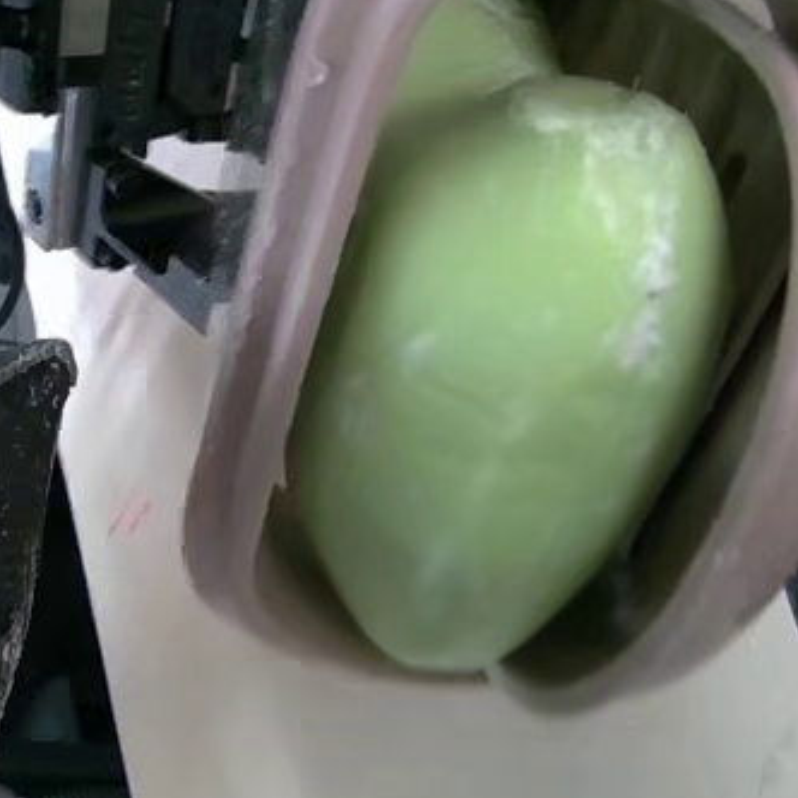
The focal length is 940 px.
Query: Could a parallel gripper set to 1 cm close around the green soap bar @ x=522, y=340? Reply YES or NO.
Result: NO
